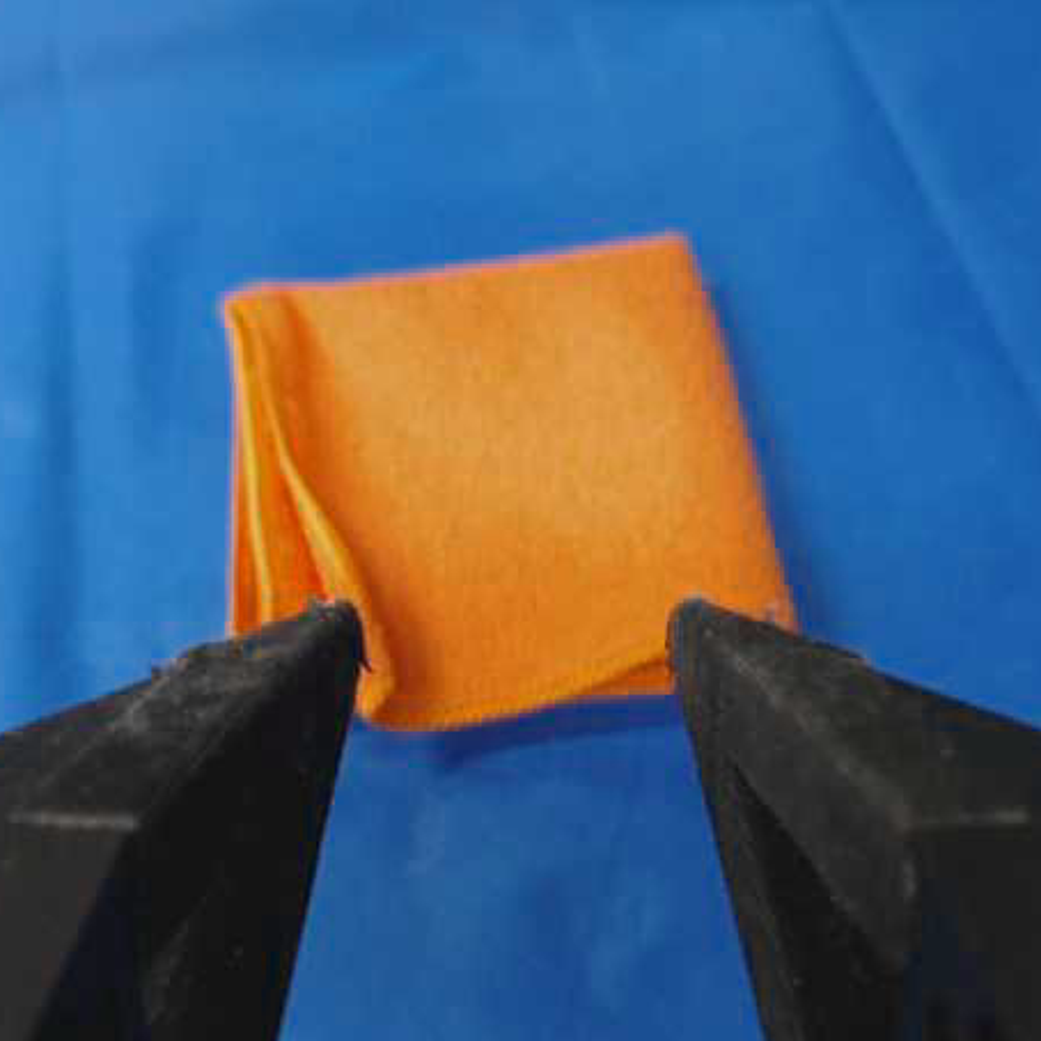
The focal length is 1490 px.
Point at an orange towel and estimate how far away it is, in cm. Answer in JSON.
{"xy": [498, 471], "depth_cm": 40.3}
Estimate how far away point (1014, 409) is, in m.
0.418
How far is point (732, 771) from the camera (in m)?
0.130
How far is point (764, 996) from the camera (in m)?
0.121
